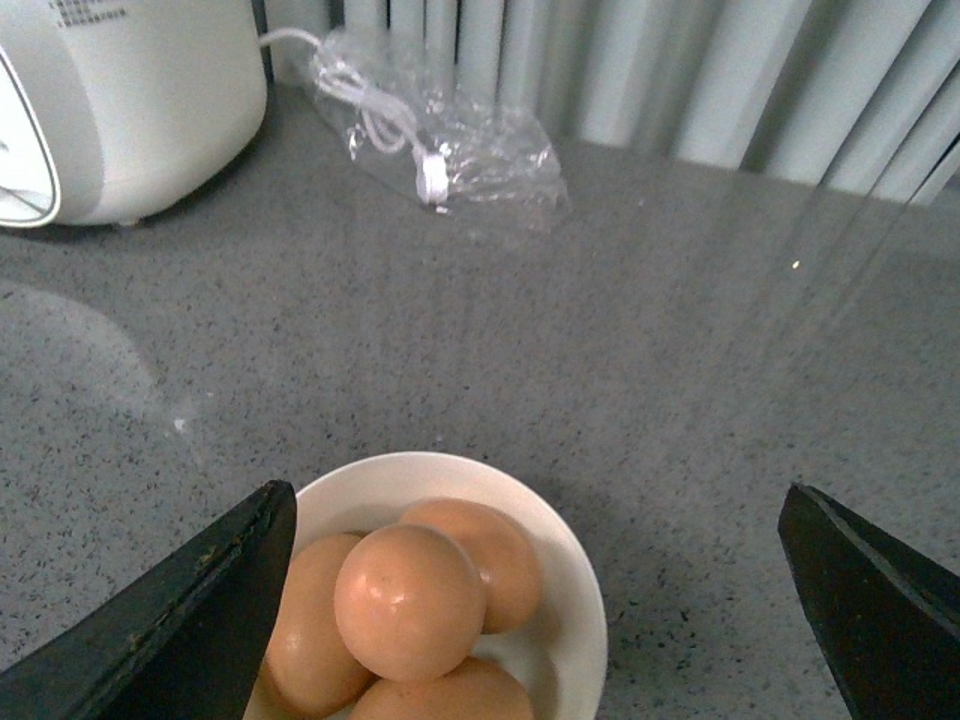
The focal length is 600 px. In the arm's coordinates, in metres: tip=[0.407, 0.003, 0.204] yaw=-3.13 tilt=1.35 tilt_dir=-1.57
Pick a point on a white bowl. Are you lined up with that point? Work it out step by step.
White bowl: at (555, 653)
Going straight down, the gripper lands at: (479, 713)
Error right in the picture ≈ 0.026 m
Error up in the picture ≈ 0.025 m
Picture right, in the arm's axes = (cos(yaw), sin(yaw)) = (cos(-3.13), sin(-3.13)) = (-1.000, -0.012)
Picture up, in the arm's axes = (-sin(yaw), cos(yaw)) = (0.012, -1.000)
Move = error right · picture right + error up · picture up = 0.026 · (-1.000, -0.012) + 0.025 · (0.012, -1.000) = (-0.026, -0.025) m
Goal = tip + move = (0.407, 0.003) + (-0.026, -0.025) = (0.381, -0.022) m
Length of the move = √((-0.026)² + (-0.025)²) = 0.036 m
Lined up (within 0.02 m)? 0.036 ≥ 0.02, so no
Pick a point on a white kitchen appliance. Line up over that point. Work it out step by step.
White kitchen appliance: at (131, 98)
Going straight down, the gripper lands at: (479, 713)
Error right in the picture ≈ -0.191 m
Error up in the picture ≈ 0.260 m
Picture right, in the arm's axes = (cos(yaw), sin(yaw)) = (cos(-3.13), sin(-3.13)) = (-1.000, -0.012)
Picture up, in the arm's axes = (-sin(yaw), cos(yaw)) = (0.012, -1.000)
Move = error right · picture right + error up · picture up = -0.191 · (-1.000, -0.012) + 0.260 · (0.012, -1.000) = (0.194, -0.258) m
Goal = tip + move = (0.407, 0.003) + (0.194, -0.258) = (0.601, -0.255) m
Length of the move = √(0.194² + (-0.258)²) = 0.323 m
Lined up before moving (within 0.02 m)? 0.323 ≥ 0.02, so no
